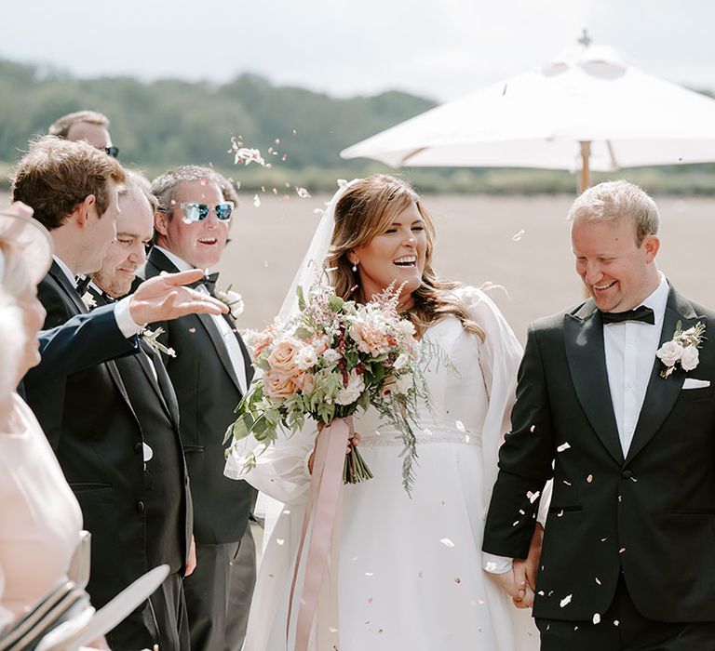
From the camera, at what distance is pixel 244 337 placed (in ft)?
16.7

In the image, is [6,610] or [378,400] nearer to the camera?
[6,610]

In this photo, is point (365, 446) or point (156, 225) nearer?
point (365, 446)

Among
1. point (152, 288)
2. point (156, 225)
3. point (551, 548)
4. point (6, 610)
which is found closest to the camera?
point (6, 610)

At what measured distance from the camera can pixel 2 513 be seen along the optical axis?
2.66 meters

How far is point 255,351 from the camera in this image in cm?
493

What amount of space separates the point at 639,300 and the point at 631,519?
82cm

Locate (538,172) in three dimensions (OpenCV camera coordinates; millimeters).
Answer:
(7243, -6126, 49719)

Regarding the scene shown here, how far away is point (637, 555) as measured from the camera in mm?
4539

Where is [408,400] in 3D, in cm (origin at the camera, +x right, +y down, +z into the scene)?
(20, 30, 496)

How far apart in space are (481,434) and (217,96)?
61789mm

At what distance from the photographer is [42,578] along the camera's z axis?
2727 millimetres

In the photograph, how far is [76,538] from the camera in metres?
2.86

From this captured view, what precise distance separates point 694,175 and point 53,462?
48986 mm

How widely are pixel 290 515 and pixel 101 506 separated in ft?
4.02

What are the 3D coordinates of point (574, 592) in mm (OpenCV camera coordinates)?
(806, 993, 4609)

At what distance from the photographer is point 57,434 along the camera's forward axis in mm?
4270

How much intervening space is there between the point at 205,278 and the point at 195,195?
1.49 feet

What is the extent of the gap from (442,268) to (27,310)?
115 ft

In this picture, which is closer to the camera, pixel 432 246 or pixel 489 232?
pixel 432 246

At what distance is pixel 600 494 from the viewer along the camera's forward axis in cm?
458

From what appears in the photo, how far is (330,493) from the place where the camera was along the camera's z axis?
489 cm

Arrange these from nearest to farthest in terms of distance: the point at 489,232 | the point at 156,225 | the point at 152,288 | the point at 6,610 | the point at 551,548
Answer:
1. the point at 6,610
2. the point at 152,288
3. the point at 551,548
4. the point at 156,225
5. the point at 489,232
